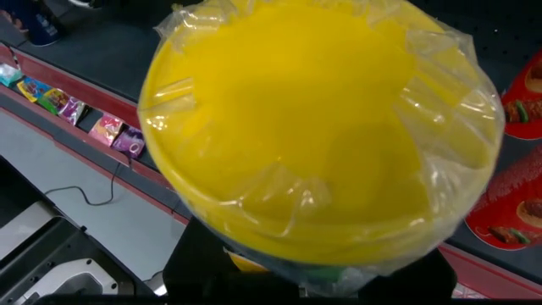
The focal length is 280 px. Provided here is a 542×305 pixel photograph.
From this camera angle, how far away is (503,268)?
266 mm

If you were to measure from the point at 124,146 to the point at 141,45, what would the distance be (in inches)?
18.89

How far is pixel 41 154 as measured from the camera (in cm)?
154.7

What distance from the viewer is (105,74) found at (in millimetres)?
465

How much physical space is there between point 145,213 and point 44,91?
643mm

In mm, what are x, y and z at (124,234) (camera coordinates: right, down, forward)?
(-680, 377, 1305)

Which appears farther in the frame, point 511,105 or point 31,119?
point 31,119

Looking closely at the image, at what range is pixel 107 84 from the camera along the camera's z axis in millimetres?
451

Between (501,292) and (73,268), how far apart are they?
54.1 cm

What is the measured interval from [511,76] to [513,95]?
10.3 centimetres

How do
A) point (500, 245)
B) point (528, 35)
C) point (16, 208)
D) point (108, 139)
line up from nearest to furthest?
1. point (500, 245)
2. point (528, 35)
3. point (16, 208)
4. point (108, 139)

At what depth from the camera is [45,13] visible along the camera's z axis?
19.45 inches

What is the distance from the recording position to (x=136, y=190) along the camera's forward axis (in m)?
1.295

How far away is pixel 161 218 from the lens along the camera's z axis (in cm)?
129.6

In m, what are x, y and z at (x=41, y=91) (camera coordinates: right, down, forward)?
(-0.855, -0.233, 1.047)

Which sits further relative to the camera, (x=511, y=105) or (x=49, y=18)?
(x=49, y=18)

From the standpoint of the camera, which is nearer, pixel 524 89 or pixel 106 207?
pixel 524 89

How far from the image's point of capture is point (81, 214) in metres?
1.378

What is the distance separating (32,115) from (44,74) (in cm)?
141.8

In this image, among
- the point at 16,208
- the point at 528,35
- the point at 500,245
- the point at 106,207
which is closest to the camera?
the point at 500,245

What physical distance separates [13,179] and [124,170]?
0.884 metres

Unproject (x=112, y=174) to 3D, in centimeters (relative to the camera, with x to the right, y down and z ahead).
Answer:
(-76.0, 9.9, 134.8)

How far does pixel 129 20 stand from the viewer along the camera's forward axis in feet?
1.786
